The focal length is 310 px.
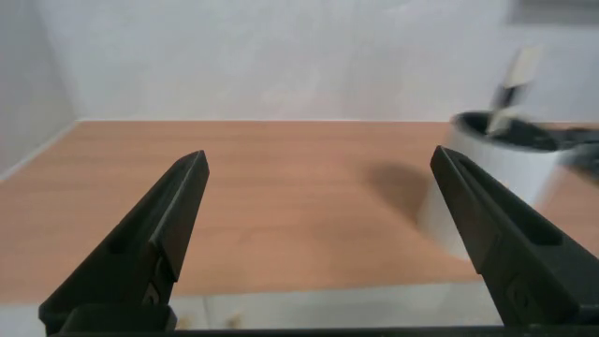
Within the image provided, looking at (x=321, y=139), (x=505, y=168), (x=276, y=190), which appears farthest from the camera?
(x=321, y=139)

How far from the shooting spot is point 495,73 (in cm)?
90.6

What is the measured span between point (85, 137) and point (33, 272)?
0.437m

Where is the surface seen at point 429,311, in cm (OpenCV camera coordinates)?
(21.7, 22.9, 49.4)

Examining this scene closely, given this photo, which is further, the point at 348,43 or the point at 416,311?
the point at 348,43

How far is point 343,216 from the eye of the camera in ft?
1.779

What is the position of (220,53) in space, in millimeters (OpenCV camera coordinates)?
(-201, -311, 792)

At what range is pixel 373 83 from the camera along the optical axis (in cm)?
88.3

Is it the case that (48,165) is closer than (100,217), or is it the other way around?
(100,217)

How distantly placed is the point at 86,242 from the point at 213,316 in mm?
229

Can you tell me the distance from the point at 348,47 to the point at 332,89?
0.122 m

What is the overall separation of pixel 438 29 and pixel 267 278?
78.9cm

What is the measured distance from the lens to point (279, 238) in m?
0.490

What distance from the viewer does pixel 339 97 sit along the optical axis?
897 millimetres

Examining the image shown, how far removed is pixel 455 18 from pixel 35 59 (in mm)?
1049

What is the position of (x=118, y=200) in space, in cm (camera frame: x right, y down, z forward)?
(-32.5, 5.2, 54.9)

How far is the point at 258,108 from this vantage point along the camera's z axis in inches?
34.99

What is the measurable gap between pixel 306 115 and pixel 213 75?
0.940 ft

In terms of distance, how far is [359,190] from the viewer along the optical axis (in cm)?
61.5

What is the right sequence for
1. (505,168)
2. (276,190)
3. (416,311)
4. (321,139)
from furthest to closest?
(321,139) → (276,190) → (416,311) → (505,168)

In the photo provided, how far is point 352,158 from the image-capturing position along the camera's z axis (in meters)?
0.722

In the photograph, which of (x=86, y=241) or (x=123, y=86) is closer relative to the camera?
(x=86, y=241)

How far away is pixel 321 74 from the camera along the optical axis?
0.850 meters
